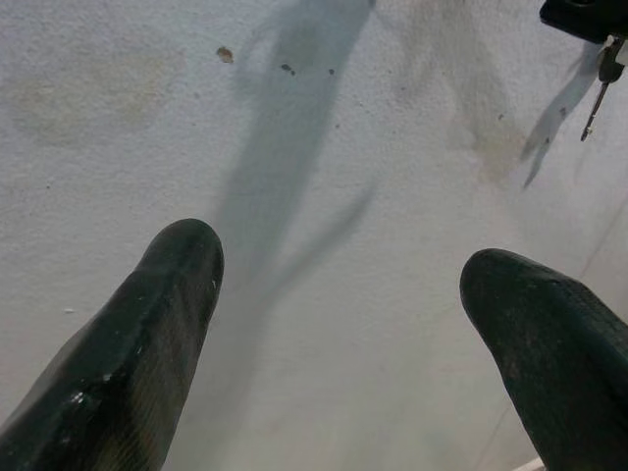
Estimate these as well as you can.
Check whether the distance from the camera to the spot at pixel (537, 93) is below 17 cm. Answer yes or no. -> No.
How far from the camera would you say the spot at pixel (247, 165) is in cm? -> 24.0 cm.
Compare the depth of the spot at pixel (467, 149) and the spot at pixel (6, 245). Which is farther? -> The spot at pixel (467, 149).
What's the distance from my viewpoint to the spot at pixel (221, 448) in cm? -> 38.3 cm.
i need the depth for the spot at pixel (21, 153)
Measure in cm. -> 19.0 cm.
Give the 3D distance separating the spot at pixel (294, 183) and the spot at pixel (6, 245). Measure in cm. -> 16.2 cm.
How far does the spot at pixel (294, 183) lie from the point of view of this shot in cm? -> 26.0 cm.
